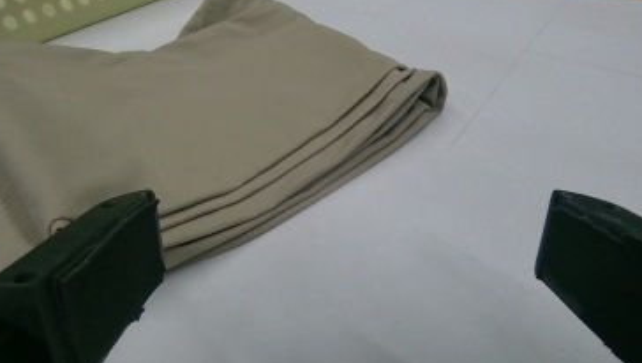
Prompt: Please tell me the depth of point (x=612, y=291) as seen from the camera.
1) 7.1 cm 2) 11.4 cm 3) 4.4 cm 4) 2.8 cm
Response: 1)

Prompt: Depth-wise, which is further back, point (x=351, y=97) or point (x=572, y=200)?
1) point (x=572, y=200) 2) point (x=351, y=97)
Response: 2)

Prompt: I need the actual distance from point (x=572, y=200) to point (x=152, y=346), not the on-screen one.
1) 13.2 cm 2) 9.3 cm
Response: 1)

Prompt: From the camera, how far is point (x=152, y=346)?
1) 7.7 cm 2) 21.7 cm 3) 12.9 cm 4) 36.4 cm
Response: 3)

